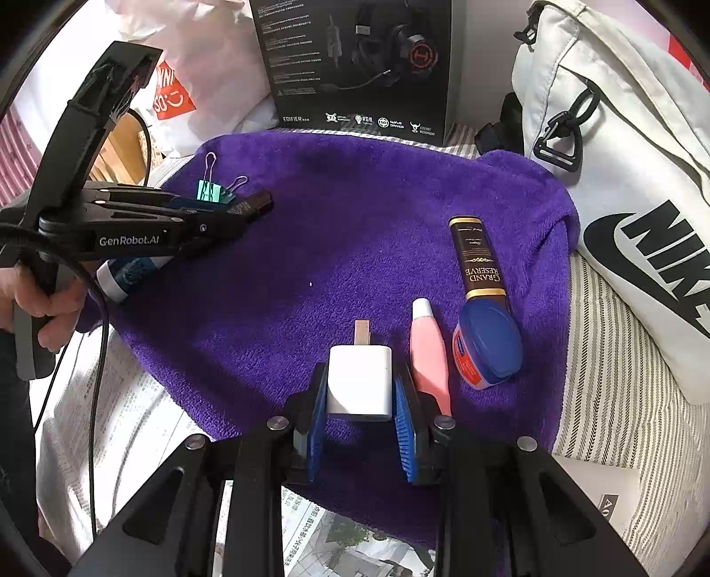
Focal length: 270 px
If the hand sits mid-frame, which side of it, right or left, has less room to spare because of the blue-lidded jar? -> right
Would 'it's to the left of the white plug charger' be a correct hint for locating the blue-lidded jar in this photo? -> no
